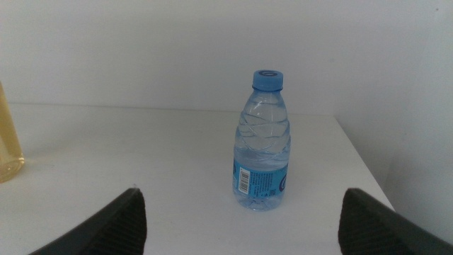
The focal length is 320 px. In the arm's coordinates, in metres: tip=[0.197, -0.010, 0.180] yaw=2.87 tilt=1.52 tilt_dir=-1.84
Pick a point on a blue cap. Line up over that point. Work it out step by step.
Blue cap: pixel (267, 78)
Spot straight below the gripper: below the picture
Offset right in the picture ≈ 0.035 m
Offset up in the picture ≈ 0.225 m
Picture right, in the arm's axes = (cos(yaw), sin(yaw)) = (cos(2.87), sin(2.87)) = (-0.963, 0.268)
Picture up, in the arm's axes = (-sin(yaw), cos(yaw)) = (-0.268, -0.963)
Move = offset right * picture right + offset up * picture up = 0.035 * (-0.963, 0.268) + 0.225 * (-0.268, -0.963) = (-0.094, -0.207) m
New position = tip + move = (0.197, -0.010) + (-0.094, -0.207) = (0.103, -0.217) m
Distance to move = sqrt((-0.094)^2 + (-0.207)^2) = 0.227 m
Lined up already (within 0.02 m)? 0.227 >= 0.02, so no
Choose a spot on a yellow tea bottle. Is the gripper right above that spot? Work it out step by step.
Yellow tea bottle: pixel (11, 156)
Spot straight below the gripper: below the picture
Offset right in the picture ≈ -0.292 m
Offset up in the picture ≈ 0.280 m
Picture right, in the arm's axes = (cos(yaw), sin(yaw)) = (cos(2.87), sin(2.87)) = (-0.963, 0.268)
Picture up, in the arm's axes = (-sin(yaw), cos(yaw)) = (-0.268, -0.963)
Move = offset right * picture right + offset up * picture up = -0.292 * (-0.963, 0.268) + 0.280 * (-0.268, -0.963) = (0.206, -0.348) m
New position = tip + move = (0.197, -0.010) + (0.206, -0.348) = (0.403, -0.358) m
Distance to move = sqrt(0.206^2 + (-0.348)^2) = 0.404 m
Lined up (within 0.02 m)? 0.404 >= 0.02, so no
